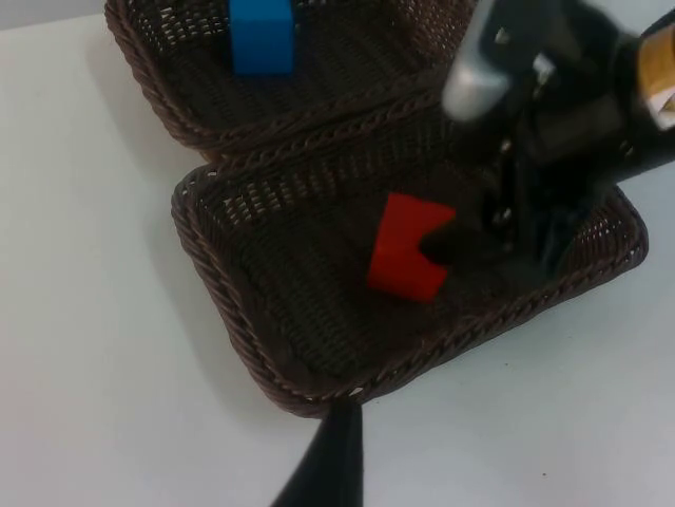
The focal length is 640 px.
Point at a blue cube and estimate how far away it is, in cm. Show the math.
Pixel: (261, 36)
Endpoints: (230, 38), (293, 38)
Span in pixels = 293 - 230 = 63 px
Physical span ≈ 5.1 cm
Depth = focal length · physical span / span in pixels = 640 · 5.1 / 63 = 51.8 cm
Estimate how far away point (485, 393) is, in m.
0.442
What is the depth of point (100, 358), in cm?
42.7
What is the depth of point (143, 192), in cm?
50.2
